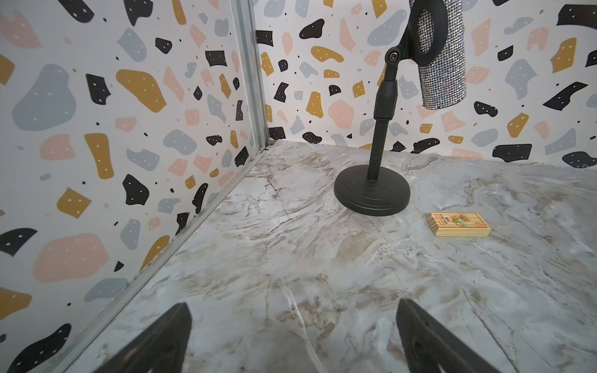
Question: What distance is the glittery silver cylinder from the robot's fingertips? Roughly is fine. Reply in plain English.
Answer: The distance from the fingertips to the glittery silver cylinder is 256 mm.

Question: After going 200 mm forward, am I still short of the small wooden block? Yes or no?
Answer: no

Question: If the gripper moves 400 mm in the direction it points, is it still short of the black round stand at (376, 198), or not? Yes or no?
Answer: no

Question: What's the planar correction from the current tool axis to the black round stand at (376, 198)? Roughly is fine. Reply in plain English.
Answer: To line the gripper up with the black round stand at (376, 198) in its own frame, it should move 121 mm to the right and 48 mm down.

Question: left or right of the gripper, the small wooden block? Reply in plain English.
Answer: Relative to the gripper, the small wooden block is on the right.

